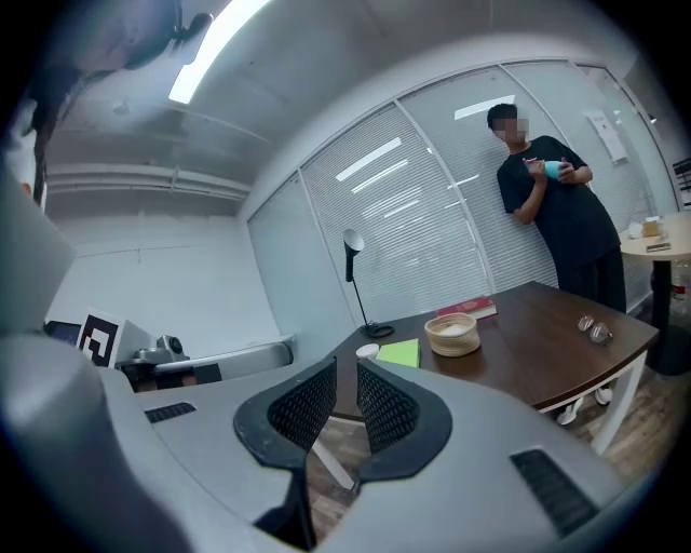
Need depth of the holder at (454, 334) from the camera. Tell me briefly.
16.1 in, roughly.

Answer this for the image: the point at (437, 201) closer to the camera than the point at (391, 382)?
No

Find the depth of the point at (433, 327). Tell me briefly.
22.6 in from the camera.

Find the distance between the point at (391, 382) and the holder at (454, 334). Answer in a sentence.
I get 18.2 in.

Please determine whether the point at (325, 166) is closer to the camera than the point at (396, 201).
No

Estimate how far the point at (433, 327) lies from the point at (316, 160) in the physical scene. Answer in a sentence.
The distance is about 64.4 in.

What's the camera's distance to the point at (316, 160)? Answer in a sentence.
It's 52.5 in away.

The point at (257, 159) — depth? Tell me briefly.
Around 68.2 in.

